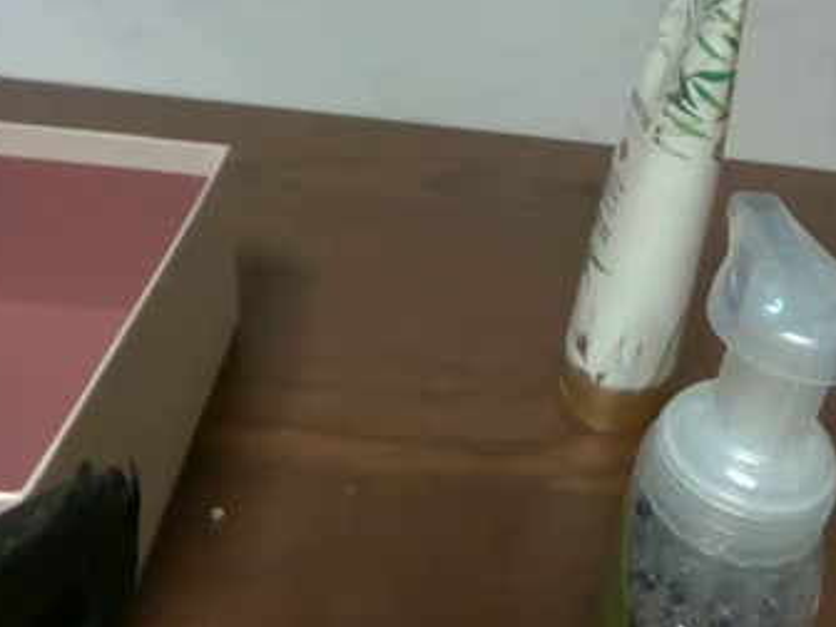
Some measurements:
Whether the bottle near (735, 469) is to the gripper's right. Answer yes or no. yes
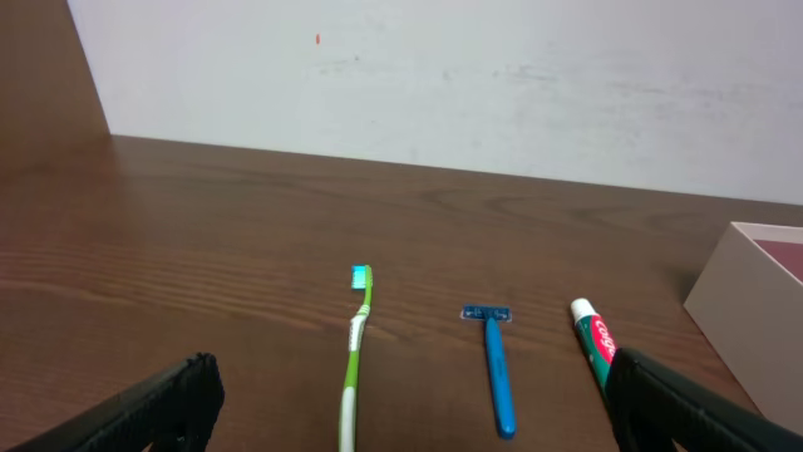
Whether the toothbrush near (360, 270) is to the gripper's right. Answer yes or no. no
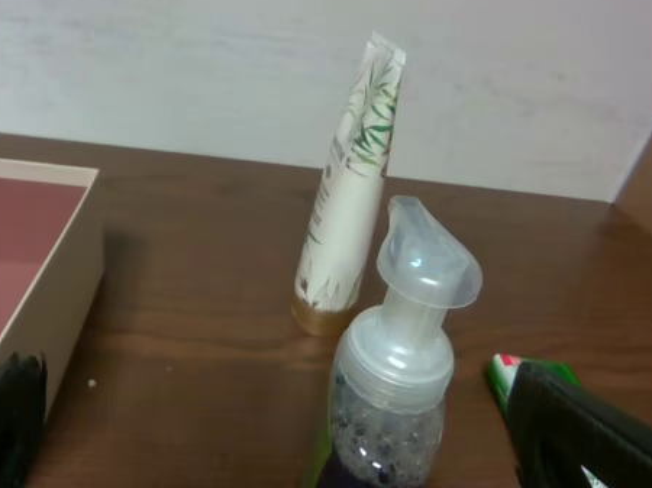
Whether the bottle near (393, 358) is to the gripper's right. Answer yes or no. yes
